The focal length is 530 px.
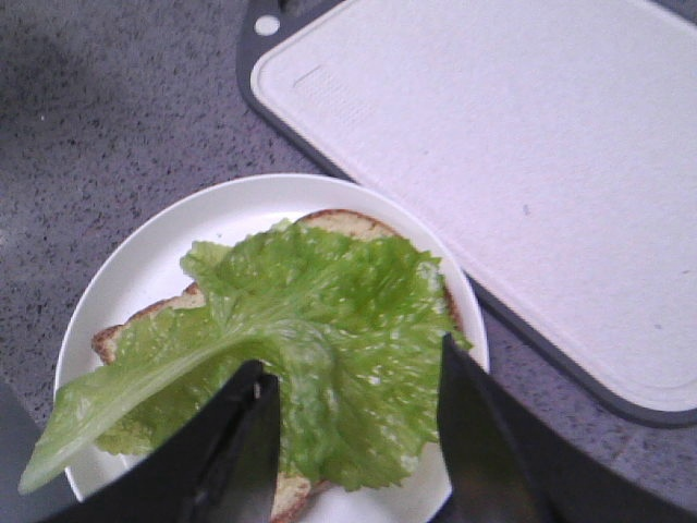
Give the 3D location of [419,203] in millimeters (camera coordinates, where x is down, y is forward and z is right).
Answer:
(-25, 289, 40)

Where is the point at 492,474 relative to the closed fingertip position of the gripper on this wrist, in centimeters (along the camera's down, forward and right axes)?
(0.1, -3.8, 1.9)

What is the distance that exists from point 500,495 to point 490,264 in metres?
0.204

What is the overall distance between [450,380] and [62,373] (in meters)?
0.190

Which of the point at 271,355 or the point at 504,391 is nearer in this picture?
the point at 504,391

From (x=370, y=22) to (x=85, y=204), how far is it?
21.1cm

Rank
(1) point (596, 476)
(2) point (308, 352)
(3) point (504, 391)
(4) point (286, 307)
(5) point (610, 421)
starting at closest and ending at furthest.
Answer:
(1) point (596, 476) → (3) point (504, 391) → (2) point (308, 352) → (4) point (286, 307) → (5) point (610, 421)

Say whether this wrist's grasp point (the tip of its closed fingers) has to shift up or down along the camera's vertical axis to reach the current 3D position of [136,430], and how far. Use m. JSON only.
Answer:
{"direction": "down", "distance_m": 0.037}

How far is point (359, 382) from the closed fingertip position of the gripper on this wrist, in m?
0.086

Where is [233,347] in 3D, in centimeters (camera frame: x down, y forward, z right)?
(3.8, 20.9, -4.4)

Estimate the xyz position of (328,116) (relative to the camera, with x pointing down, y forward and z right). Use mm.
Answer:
(-79, 318, -10)

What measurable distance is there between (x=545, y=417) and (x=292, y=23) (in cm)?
27.9

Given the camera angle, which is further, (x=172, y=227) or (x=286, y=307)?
(x=172, y=227)

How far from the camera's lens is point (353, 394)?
0.643 ft

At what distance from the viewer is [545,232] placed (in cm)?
28.1

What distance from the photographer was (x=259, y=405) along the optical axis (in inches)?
3.82

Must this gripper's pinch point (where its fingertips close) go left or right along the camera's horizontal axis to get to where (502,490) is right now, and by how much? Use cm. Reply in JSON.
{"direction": "right", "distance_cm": 1.8}

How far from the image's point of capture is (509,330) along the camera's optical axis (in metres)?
0.260

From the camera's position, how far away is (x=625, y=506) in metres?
0.062

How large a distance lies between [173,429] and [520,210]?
19.9cm

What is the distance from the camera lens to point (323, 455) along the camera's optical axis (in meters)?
0.180

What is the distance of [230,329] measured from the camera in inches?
8.43

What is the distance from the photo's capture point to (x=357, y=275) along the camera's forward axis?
0.229 meters

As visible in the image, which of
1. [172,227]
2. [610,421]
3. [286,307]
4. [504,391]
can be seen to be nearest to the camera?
[504,391]

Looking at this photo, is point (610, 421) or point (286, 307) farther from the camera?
point (610, 421)

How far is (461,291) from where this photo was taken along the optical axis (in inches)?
9.72

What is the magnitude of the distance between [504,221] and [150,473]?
0.242 metres
